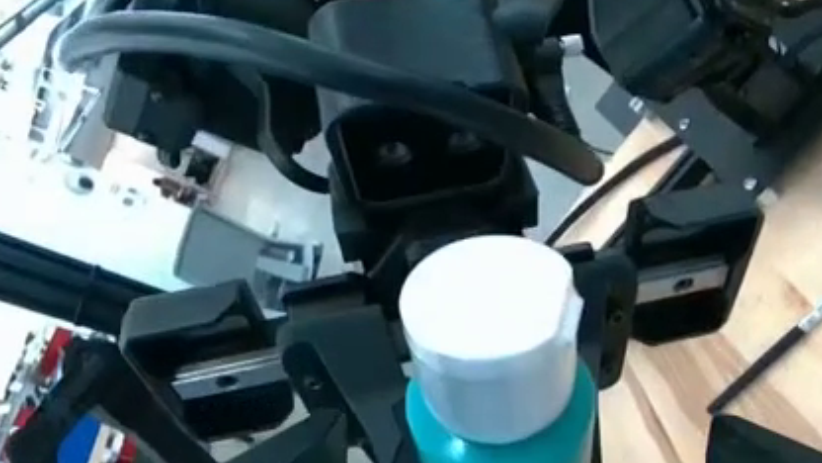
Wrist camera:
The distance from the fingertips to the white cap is 0.027 m.
